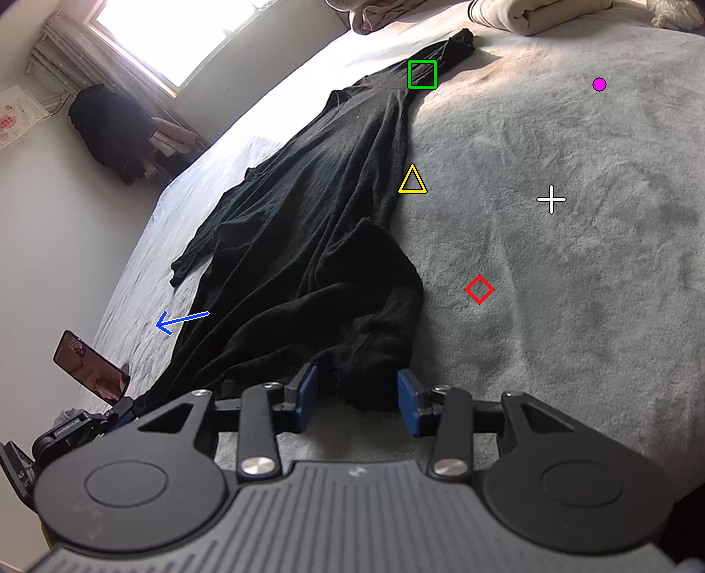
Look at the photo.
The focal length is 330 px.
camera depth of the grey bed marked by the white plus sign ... 16 centimeters
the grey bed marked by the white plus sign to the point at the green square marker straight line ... 29 centimeters
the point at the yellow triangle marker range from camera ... 25 centimeters
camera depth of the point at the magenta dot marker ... 17 centimeters
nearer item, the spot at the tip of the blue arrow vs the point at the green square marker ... The point at the green square marker
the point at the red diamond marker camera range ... 17 centimeters
